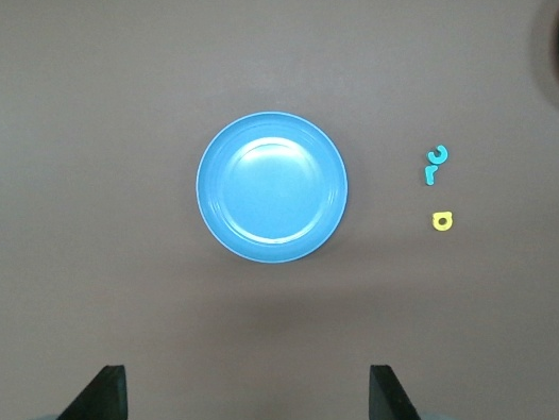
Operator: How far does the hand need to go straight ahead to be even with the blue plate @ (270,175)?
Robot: 397 millimetres
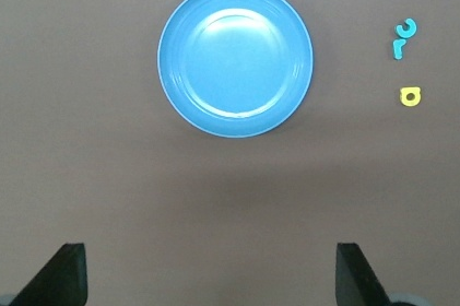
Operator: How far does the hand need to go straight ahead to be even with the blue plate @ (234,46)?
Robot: 397 millimetres
